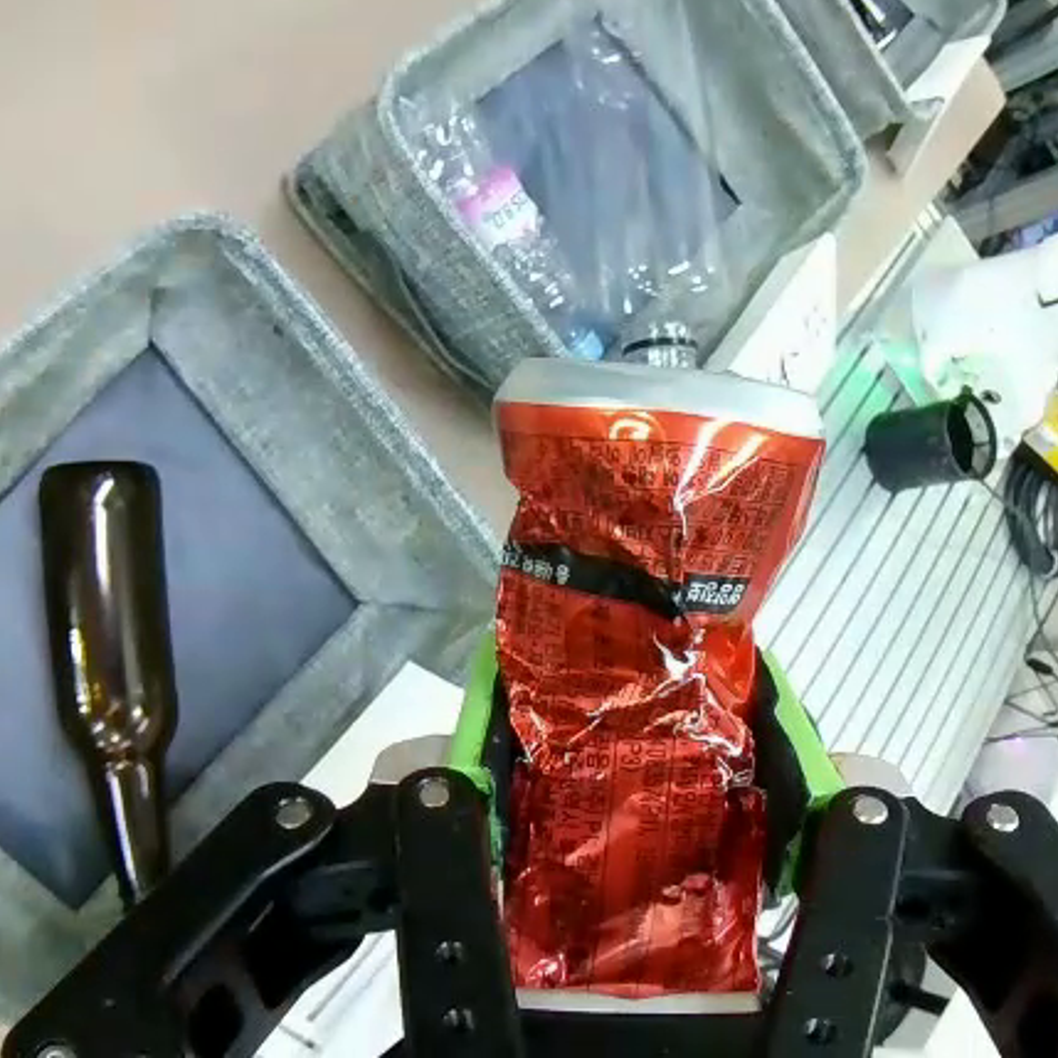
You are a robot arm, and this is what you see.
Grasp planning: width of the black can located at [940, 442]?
The true width of the black can located at [940, 442] is 2.8 inches.
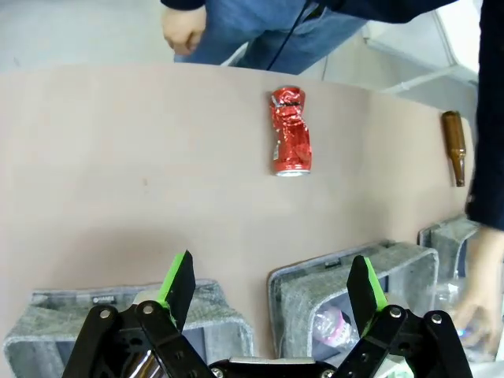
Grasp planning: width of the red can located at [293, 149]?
The true width of the red can located at [293, 149] is 1.7 inches.
